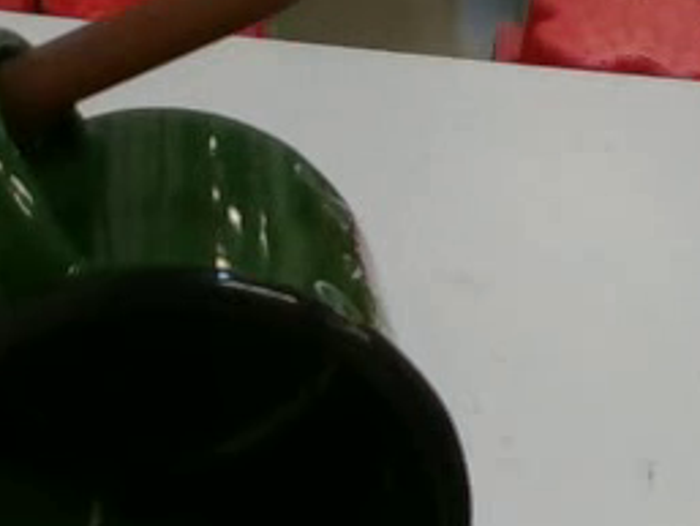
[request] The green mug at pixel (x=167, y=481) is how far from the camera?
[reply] Estimated at 301 mm.
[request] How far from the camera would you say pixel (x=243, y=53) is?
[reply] Close to 858 mm.
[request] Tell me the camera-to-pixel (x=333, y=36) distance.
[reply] Somewhere near 2112 mm.
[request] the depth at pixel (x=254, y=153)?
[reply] About 264 mm from the camera.
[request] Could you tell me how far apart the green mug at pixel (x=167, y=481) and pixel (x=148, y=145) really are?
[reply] Approximately 74 mm.
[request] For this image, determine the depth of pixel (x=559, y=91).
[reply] Roughly 854 mm from the viewpoint.
